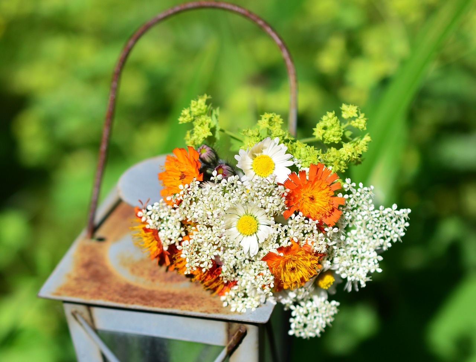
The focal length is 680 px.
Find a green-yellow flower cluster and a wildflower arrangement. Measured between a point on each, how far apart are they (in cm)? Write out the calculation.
Green-yellow flower cluster: pixel (270, 124), depth ≈ 28.6 cm
Wildflower arrangement: pixel (269, 215), depth ≈ 27.0 cm
Offset across the image ≈ 3.7 cm
Depth offset = 28.6 - 27.0 = 1.6 cm
Distance = √(offset across the image² + depth offset²) = √(3.7² + 1.6²) = 4.0 cm
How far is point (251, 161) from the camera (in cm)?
27.3
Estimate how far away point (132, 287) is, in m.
0.31
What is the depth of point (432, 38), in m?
0.37
